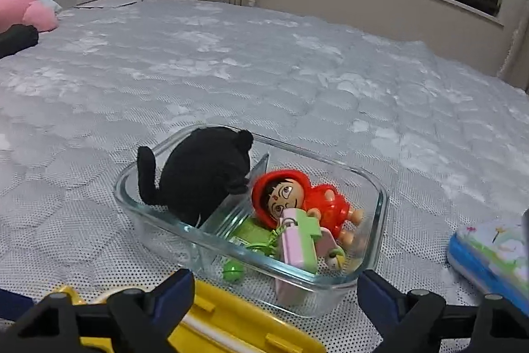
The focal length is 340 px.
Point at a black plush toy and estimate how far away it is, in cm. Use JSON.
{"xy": [209, 165], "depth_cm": 25.4}
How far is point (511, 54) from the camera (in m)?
1.460
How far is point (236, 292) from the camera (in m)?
0.235
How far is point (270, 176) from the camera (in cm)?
27.8
